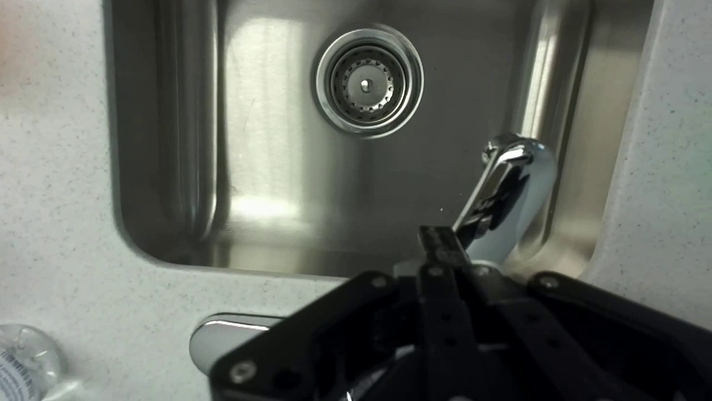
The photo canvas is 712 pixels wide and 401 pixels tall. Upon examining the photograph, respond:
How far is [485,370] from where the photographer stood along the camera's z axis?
8.2cm

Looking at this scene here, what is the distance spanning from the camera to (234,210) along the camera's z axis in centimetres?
46.7

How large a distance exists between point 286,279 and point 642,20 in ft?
1.082

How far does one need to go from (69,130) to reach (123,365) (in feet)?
0.648

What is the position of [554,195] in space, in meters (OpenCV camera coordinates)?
(0.205, -0.007, 0.426)

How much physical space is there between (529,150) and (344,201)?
31.1 centimetres

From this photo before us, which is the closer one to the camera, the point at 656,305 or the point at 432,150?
the point at 656,305

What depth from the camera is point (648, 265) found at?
33.1 centimetres

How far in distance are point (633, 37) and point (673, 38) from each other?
0.089ft

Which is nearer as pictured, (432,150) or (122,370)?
(122,370)

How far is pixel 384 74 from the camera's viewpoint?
45.6cm

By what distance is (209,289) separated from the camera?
333mm

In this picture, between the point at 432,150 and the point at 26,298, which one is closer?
the point at 26,298

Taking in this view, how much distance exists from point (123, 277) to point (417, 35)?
36.2 centimetres

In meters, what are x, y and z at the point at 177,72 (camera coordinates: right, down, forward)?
(-0.180, -0.130, 0.410)

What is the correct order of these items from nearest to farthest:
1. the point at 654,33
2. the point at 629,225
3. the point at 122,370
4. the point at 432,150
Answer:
1. the point at 654,33
2. the point at 629,225
3. the point at 122,370
4. the point at 432,150

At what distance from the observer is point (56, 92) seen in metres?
0.296

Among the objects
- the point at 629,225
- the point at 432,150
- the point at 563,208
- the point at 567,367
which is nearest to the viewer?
the point at 567,367

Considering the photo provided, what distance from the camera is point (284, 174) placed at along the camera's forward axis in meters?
0.466

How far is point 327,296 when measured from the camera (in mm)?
114

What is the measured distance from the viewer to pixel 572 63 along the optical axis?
1.340 ft

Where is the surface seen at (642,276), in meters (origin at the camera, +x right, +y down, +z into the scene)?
(0.233, 0.061, 0.334)

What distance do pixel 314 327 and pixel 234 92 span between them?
0.390 meters
